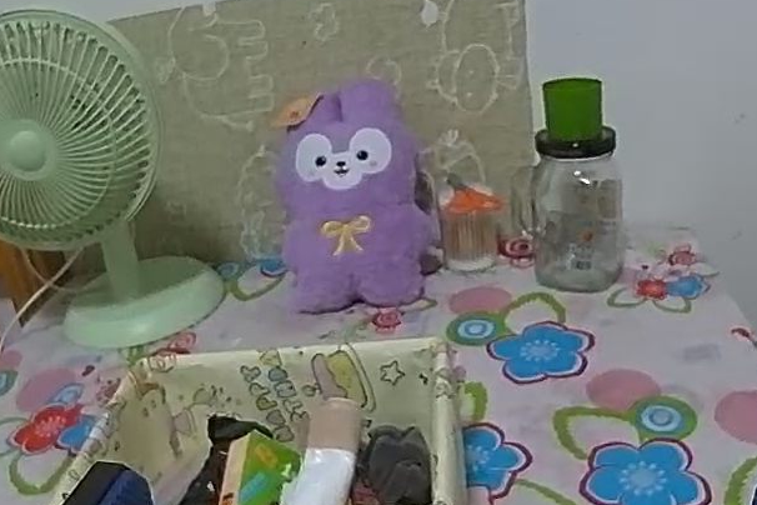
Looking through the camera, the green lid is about 25.0 inches away.
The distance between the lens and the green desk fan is 21.6 inches.
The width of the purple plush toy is 4.8 inches.
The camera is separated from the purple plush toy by 27.0 inches.
